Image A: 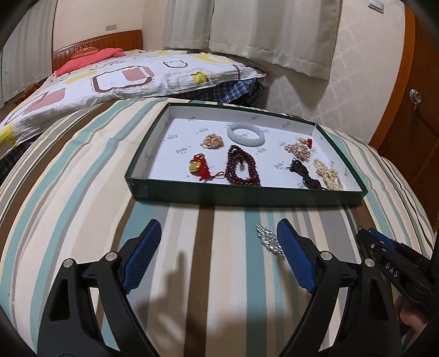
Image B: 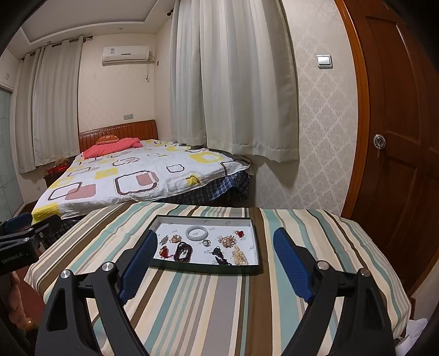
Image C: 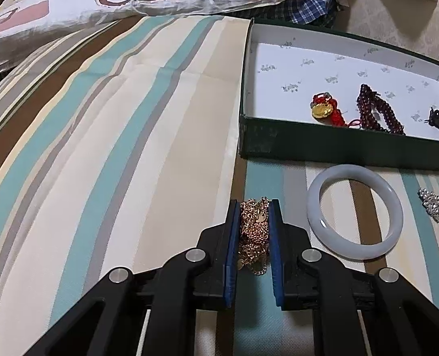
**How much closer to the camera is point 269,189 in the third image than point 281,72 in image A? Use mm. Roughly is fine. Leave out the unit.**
653

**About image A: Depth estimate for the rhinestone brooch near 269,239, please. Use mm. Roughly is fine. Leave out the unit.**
159

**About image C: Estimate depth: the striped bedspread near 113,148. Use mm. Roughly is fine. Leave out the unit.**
177

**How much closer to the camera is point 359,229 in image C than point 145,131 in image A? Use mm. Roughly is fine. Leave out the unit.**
140

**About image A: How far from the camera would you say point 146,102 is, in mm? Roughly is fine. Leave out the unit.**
380

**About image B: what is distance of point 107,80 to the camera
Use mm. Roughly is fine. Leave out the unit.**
1949

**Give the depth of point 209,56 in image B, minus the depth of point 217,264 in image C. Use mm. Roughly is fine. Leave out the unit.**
1005

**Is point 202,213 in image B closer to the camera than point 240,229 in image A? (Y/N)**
N.

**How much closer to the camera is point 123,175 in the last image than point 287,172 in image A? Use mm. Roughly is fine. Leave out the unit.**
82

